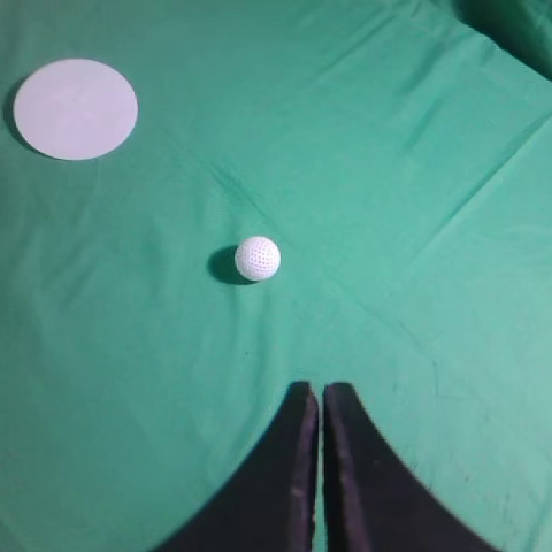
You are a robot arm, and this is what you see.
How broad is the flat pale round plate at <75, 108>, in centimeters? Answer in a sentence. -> Measured across, the flat pale round plate at <75, 108> comes to 12.9 cm.
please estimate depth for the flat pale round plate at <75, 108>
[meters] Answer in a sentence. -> The flat pale round plate at <75, 108> sits 0.609 m from the camera.
